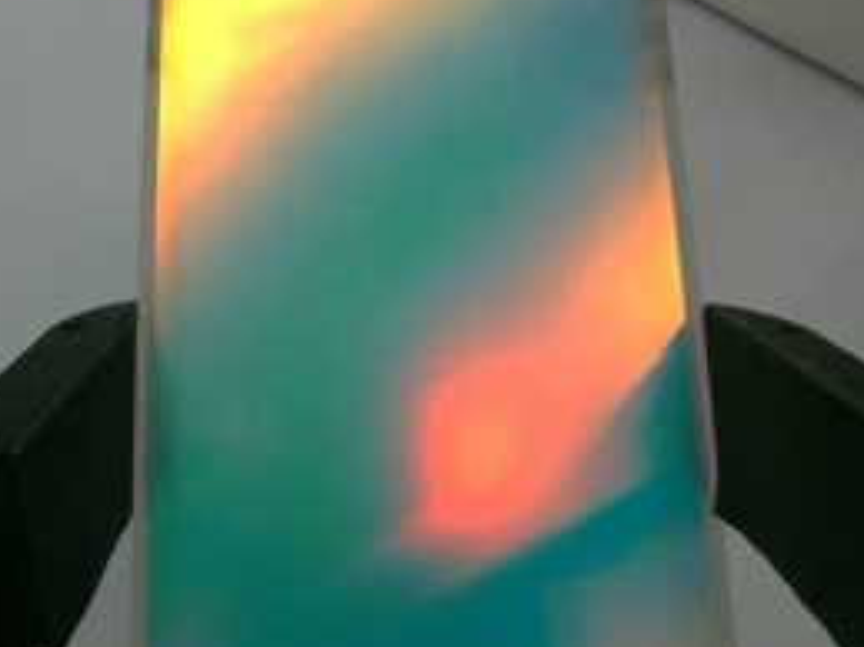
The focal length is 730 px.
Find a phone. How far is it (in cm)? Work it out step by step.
Location: (425, 521)
Opposite edges: (145, 293), (685, 293)
Apparent span = 685 - 145 = 540 px
True span ≈ 6.3 cm
Depth = focal length × true span / apparent span = 730 × 6.3 / 540 = 8.5 cm
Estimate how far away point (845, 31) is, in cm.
28.1
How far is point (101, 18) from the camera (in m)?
0.320
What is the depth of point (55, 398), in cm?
7.0
